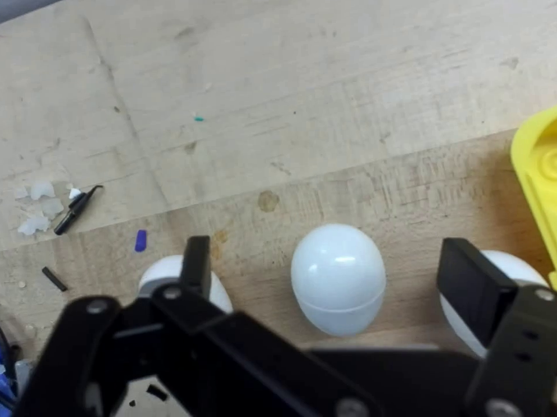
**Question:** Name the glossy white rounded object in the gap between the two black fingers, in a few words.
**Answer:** a white egg

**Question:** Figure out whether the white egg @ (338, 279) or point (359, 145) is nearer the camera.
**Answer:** the white egg @ (338, 279)

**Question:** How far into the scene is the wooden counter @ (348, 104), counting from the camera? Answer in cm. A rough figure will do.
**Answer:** 23 cm

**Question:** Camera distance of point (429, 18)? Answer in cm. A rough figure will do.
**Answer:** 22 cm

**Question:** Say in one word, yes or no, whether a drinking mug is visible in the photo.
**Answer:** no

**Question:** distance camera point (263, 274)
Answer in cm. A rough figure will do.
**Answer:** 25 cm

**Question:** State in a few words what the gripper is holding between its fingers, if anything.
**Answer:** nothing, the gripper is open

